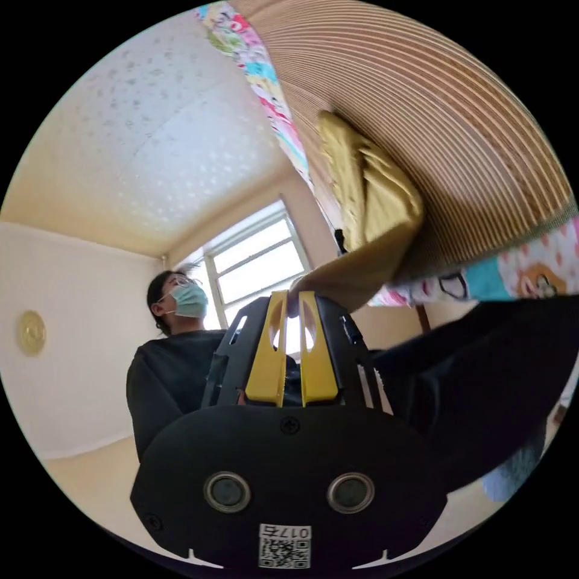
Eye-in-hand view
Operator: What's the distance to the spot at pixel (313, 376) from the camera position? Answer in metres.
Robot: About 0.066 m.
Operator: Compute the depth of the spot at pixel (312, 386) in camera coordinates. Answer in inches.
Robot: About 2.5 in.
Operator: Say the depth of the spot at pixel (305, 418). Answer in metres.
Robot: About 0.046 m.
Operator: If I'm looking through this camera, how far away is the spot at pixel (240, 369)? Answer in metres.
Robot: About 0.067 m.
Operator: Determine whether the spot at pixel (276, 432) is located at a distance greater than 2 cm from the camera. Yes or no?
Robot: Yes.
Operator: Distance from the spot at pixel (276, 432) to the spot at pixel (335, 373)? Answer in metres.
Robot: About 0.035 m.
